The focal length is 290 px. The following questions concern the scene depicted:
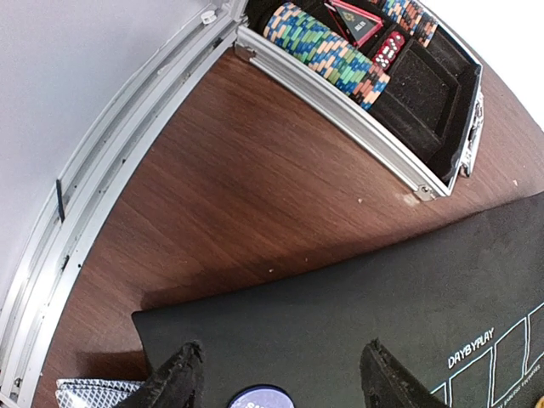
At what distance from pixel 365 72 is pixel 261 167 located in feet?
0.334

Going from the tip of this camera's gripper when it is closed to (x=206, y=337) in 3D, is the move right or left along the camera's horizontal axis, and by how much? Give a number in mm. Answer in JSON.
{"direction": "left", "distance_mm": 46}

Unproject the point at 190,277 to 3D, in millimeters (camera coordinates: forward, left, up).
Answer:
(173, 57, -42)

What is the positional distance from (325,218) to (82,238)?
172 mm

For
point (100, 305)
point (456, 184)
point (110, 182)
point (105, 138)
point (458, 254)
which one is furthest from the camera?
point (456, 184)

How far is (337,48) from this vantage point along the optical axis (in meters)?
0.178

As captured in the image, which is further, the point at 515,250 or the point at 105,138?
the point at 515,250

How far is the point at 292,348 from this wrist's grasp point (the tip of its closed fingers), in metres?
0.089

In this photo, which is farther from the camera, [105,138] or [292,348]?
[105,138]

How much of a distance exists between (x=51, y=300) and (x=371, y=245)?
23.7cm

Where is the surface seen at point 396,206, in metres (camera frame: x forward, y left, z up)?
(0.222, -0.096, 0.005)

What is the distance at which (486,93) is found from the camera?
0.976ft

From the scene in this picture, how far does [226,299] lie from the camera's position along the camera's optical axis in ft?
0.550

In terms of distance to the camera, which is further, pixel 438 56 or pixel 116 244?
pixel 438 56

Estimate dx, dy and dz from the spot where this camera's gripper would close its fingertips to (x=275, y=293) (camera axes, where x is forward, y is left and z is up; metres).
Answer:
(0.083, 0.004, 0.001)

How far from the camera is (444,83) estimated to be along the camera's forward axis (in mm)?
260

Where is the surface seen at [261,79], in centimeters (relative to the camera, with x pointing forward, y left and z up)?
(20.7, 1.5, 10.4)

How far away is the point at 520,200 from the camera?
262 mm

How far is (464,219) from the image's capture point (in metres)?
0.232

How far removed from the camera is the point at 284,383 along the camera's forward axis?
170 mm

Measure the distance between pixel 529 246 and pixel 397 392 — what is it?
0.339 m

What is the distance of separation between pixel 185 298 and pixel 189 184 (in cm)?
7.4

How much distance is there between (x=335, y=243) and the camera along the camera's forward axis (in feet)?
0.666

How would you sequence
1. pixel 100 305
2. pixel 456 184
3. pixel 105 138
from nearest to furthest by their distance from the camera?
pixel 100 305, pixel 105 138, pixel 456 184

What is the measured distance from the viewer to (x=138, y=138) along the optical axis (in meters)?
0.181

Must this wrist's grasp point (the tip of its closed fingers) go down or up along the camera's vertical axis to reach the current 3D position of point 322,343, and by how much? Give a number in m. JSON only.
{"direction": "down", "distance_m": 0.038}

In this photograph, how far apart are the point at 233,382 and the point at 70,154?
0.695 ft
